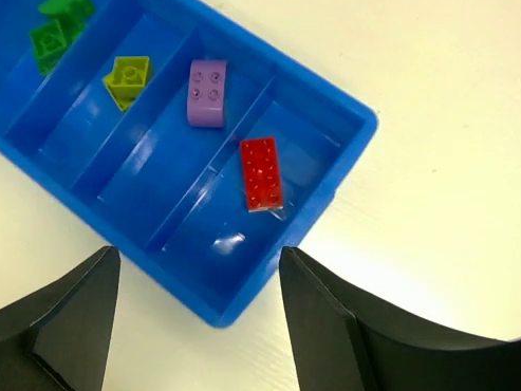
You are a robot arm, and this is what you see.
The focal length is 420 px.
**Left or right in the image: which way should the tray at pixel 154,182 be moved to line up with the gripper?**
Right.

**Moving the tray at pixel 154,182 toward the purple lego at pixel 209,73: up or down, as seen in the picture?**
Up.

